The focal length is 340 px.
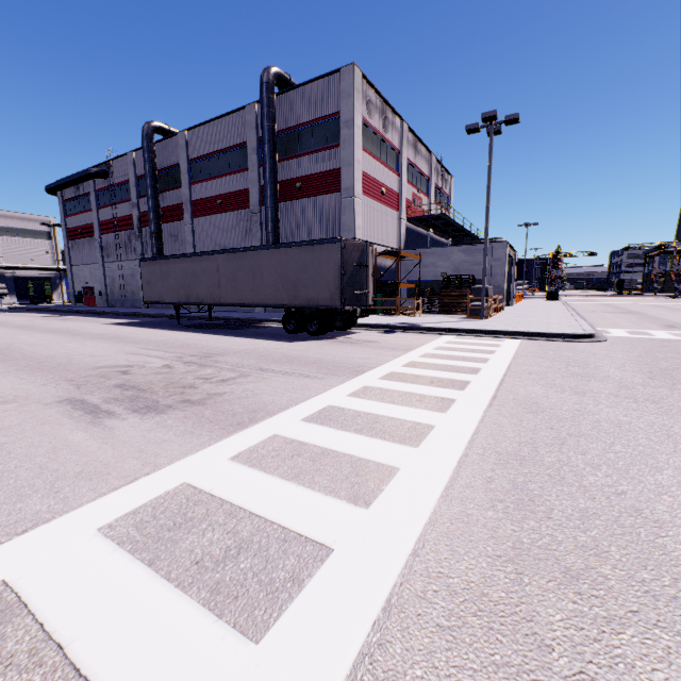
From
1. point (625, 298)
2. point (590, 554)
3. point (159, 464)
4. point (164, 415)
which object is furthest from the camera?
point (625, 298)

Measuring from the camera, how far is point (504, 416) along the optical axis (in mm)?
5340

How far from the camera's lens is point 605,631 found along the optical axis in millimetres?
2000

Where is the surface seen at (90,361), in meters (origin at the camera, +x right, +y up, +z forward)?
(-7.27, -0.60, 9.91)

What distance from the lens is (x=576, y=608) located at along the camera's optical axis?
2.15 m

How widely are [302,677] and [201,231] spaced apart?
31.8 metres

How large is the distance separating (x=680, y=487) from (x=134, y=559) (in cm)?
504

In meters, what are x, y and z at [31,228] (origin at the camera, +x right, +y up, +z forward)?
(-53.22, 19.33, 58.62)

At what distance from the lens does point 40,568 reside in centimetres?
250

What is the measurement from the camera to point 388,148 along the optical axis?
1016 inches

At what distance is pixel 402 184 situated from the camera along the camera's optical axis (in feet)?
91.0

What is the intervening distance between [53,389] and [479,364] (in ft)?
32.1

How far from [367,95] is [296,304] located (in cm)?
1653

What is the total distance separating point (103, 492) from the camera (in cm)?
344

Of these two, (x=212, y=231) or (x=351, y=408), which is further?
(x=212, y=231)

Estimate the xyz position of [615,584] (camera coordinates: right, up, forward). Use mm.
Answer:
(1870, -1660, 2314)

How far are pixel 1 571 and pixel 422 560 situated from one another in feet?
10.1

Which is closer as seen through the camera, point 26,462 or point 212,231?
point 26,462

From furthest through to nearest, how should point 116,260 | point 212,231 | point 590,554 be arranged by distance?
point 116,260 > point 212,231 > point 590,554

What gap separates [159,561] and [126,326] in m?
20.6

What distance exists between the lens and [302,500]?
3270 mm

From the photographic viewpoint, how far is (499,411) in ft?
18.3

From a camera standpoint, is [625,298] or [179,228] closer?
[179,228]
